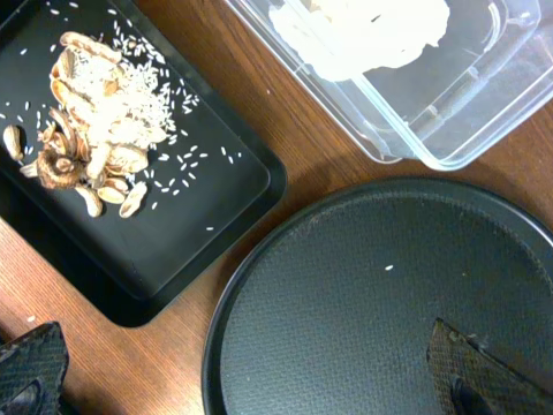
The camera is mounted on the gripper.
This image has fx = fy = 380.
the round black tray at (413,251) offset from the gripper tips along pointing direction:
9 in
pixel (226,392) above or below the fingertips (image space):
Below
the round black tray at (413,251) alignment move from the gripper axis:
Right: 6 in, then down: 5 in
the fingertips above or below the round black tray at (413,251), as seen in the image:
Below
